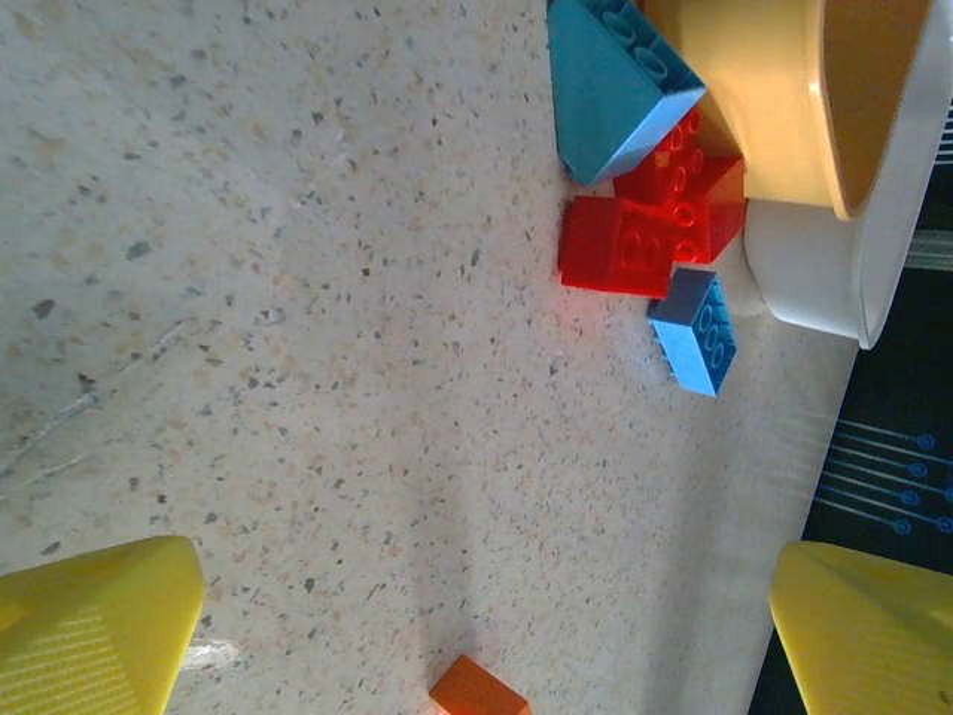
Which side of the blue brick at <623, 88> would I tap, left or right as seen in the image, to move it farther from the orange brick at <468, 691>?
left
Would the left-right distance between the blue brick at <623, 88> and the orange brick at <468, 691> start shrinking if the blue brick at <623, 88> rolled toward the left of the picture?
yes
